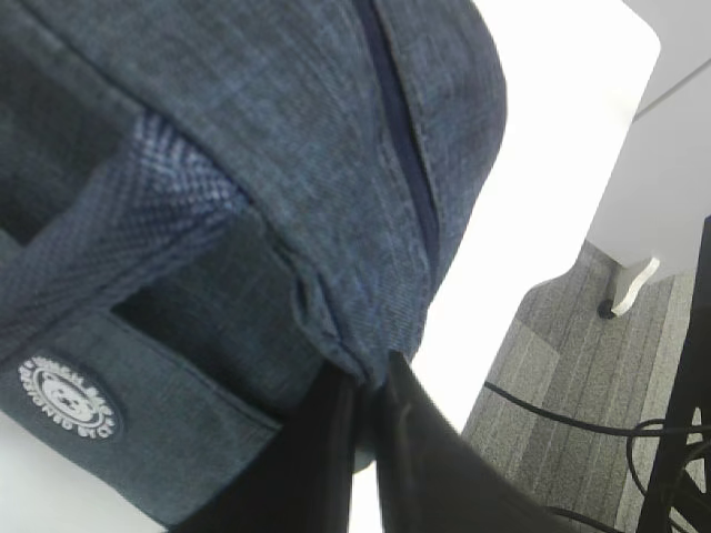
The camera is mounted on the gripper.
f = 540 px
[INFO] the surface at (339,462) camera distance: 3.1 inches
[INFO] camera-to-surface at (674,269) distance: 52.3 inches
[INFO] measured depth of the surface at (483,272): 13.9 inches
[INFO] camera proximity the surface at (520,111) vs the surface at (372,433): the surface at (372,433)
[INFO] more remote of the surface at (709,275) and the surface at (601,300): the surface at (601,300)
